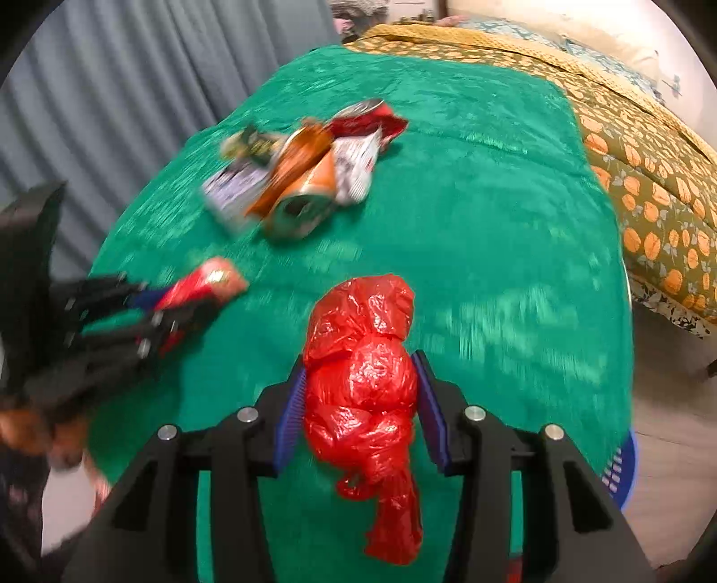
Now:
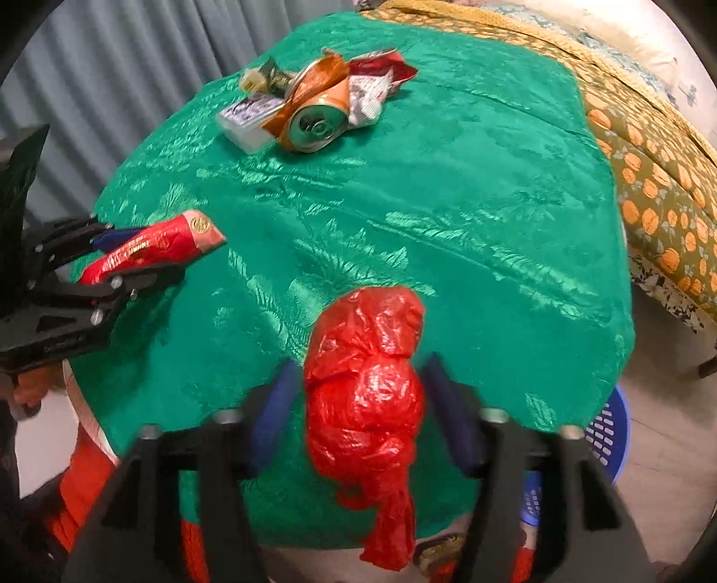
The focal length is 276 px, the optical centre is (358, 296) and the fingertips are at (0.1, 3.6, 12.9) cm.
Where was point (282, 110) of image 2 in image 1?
[265, 192]
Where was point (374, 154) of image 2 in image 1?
[368, 235]
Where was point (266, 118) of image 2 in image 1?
[250, 199]
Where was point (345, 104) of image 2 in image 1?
[331, 184]
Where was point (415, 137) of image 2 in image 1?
[409, 209]
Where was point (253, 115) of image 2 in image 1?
[237, 192]
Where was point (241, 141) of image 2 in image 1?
[226, 225]
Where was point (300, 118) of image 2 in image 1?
[285, 206]
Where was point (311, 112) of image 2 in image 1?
[295, 200]
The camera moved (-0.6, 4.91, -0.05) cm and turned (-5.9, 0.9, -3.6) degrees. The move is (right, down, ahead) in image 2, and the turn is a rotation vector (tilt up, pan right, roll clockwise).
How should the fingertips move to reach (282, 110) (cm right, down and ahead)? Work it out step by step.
In image 1: (265, 192)
Lens distortion: too large to triangulate
Estimated depth ~ 17.7 cm
Right of the camera ~ -6.1 cm
Down from the camera ~ -14.8 cm
Offset = (right, down, depth) - fingertips = (-6.1, -14.8, 17.7) - (0.1, 3.6, 12.9) = (-6.2, -18.4, 4.8) cm
Is that point where the fingertips would close? no
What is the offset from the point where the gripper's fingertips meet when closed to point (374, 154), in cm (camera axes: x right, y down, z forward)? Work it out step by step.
In image 1: (368, 235)
Lens distortion: too large to triangulate
Estimated depth ~ 19.8 cm
Right of the camera ~ 1.2 cm
Down from the camera ~ -11.2 cm
Offset = (right, down, depth) - fingertips = (1.2, -11.2, 19.8) - (0.1, 3.6, 12.9) = (1.1, -14.8, 6.9) cm
Is that point where the fingertips would close? no
